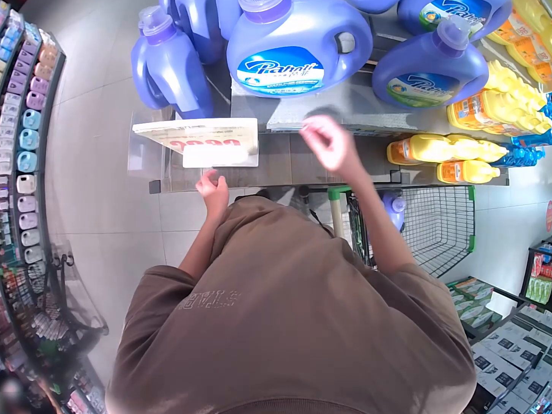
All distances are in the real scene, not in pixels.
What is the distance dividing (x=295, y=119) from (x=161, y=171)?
16.36 inches

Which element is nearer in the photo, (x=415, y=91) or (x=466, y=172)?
(x=415, y=91)

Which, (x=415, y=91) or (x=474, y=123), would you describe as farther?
(x=474, y=123)

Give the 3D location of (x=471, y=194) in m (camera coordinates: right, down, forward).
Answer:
(0.926, -0.063, 0.824)

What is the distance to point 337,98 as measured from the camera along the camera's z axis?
0.46m

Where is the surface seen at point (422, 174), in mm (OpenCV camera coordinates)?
(510, -115, 694)

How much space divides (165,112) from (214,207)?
0.37m

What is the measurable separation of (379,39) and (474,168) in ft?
1.63

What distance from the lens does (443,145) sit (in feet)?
1.54

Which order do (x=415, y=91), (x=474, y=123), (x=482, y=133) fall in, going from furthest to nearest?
(x=482, y=133), (x=474, y=123), (x=415, y=91)

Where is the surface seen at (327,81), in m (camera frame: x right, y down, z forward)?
(0.093, -0.232, 0.381)

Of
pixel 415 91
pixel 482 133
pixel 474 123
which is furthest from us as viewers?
pixel 482 133

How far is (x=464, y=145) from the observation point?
477mm

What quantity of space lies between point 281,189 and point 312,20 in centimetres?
126.0

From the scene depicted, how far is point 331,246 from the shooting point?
0.41m

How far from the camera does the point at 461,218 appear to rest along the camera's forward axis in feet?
3.02

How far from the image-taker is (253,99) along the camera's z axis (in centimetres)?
44.8

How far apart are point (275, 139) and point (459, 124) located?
0.52 metres

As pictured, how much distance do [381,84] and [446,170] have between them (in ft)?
1.44

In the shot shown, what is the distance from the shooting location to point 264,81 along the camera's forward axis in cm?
36.0

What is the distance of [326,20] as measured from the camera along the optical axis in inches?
8.59

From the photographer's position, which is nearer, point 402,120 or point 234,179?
point 402,120

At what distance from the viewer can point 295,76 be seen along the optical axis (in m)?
0.34
